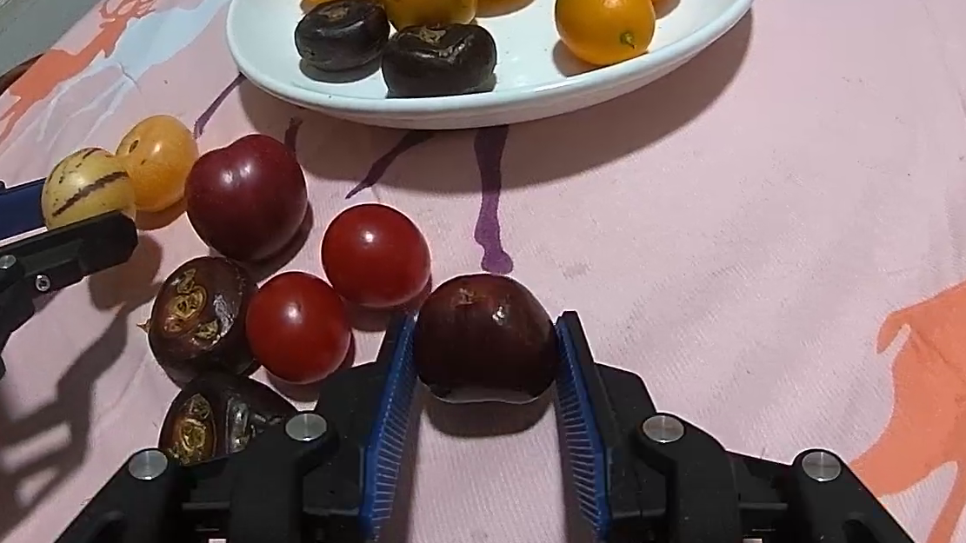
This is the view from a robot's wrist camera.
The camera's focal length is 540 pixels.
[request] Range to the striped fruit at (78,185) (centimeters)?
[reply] 14.1 centimetres
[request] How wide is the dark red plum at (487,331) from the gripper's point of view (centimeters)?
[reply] 3.0 centimetres
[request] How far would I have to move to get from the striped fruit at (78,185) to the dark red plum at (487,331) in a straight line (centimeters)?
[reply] 14.5 centimetres
